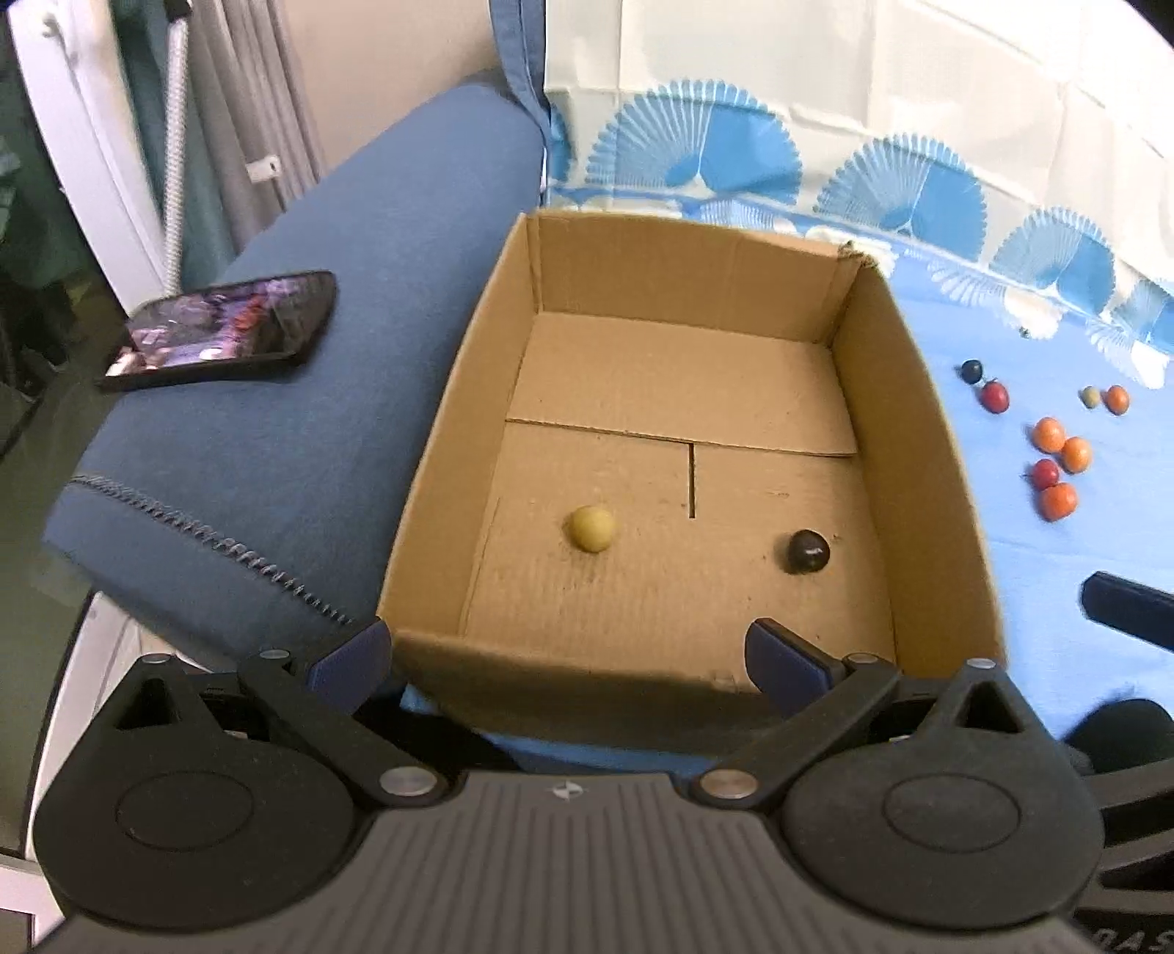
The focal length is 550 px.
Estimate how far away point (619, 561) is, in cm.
33.1
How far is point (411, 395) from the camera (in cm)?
30.7
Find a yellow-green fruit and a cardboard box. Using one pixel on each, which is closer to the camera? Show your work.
Yellow-green fruit: pixel (593, 525), depth ≈ 32.1 cm
Cardboard box: pixel (727, 389), depth ≈ 41.0 cm
Compare the depths: 32.1 < 41.0
Answer: yellow-green fruit
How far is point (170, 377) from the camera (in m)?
0.229
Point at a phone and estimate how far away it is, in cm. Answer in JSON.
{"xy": [242, 329], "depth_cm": 24.3}
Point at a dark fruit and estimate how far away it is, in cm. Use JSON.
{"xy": [808, 551], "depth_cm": 30.6}
